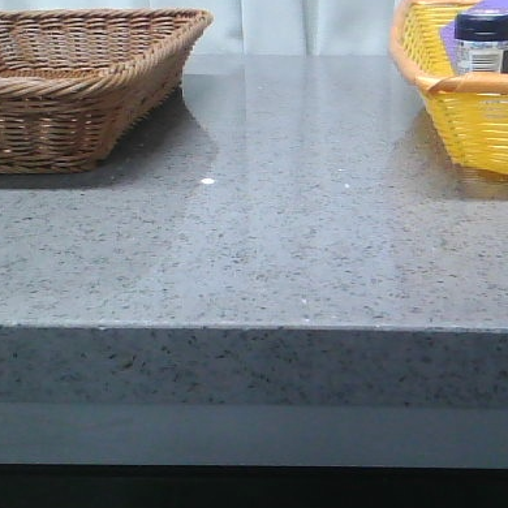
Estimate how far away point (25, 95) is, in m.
0.351
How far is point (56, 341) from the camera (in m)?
0.256
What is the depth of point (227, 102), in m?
0.868
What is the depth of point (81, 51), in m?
0.659
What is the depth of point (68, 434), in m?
0.299
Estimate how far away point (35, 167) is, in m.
0.400
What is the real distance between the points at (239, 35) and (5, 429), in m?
0.642
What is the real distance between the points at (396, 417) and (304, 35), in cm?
64.7
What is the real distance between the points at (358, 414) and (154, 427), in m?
0.095
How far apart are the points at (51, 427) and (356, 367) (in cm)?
14.9
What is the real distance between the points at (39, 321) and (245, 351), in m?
0.083
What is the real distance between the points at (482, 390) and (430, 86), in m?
0.156
